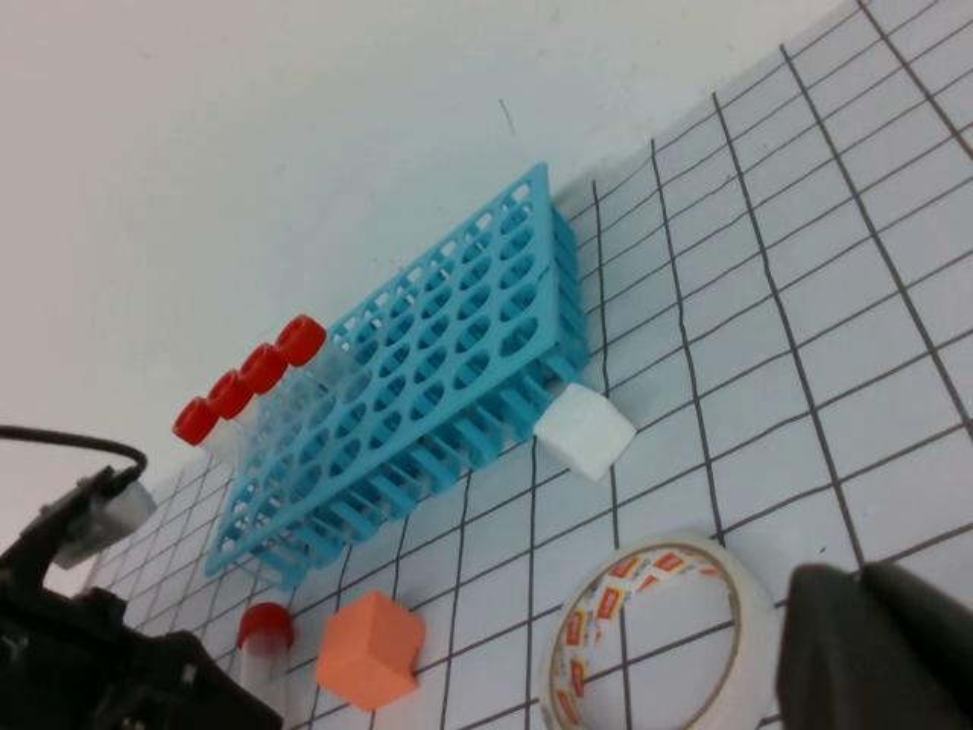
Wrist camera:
Camera-frame coordinates of the tape roll (x right, y down, z forward), in inches?
=> (2.7, 2.6, 13.4)
